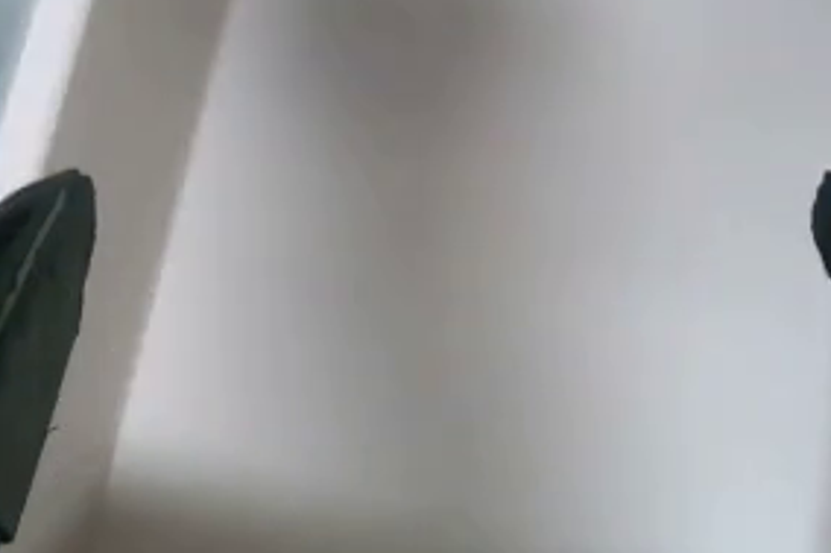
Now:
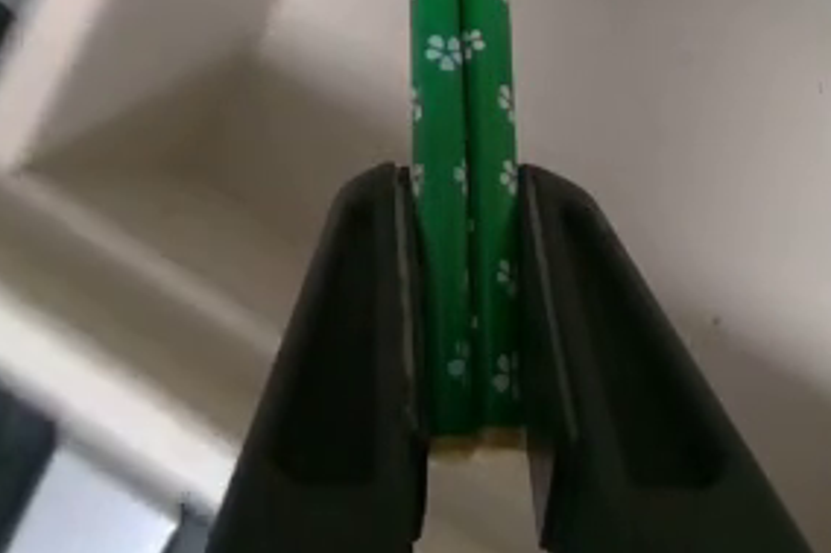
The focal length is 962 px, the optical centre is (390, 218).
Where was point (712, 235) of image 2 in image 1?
[588, 526]
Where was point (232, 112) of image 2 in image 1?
out of view
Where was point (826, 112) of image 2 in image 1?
[642, 384]
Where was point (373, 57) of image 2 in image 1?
[231, 459]
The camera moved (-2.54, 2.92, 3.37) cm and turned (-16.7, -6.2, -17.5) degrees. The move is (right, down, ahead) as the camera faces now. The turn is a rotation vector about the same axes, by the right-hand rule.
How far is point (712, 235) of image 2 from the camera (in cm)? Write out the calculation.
Match in image 1: (588, 526)
Lens distortion: small
With the camera's turn undone = (588, 526) rotated by (16.7, 6.2, 17.5) degrees = (626, 302)
Parallax in x = 626 - 712 = -86 px
Pixels from centre = 626 - 390 = 236 px
Depth = (focal length * move right - pixels from centre * move ahead) / parallax = (962 * (-2.54) - 236 * 3.37) / (-86) = (-2443.48 - 795.32) / (-86) = -3238.8 / (-86) = 37.7 cm
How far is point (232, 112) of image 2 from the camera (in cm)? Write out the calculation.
Match in image 1: out of view, so can't triangulate
Estimated depth ~ 40.3 cm
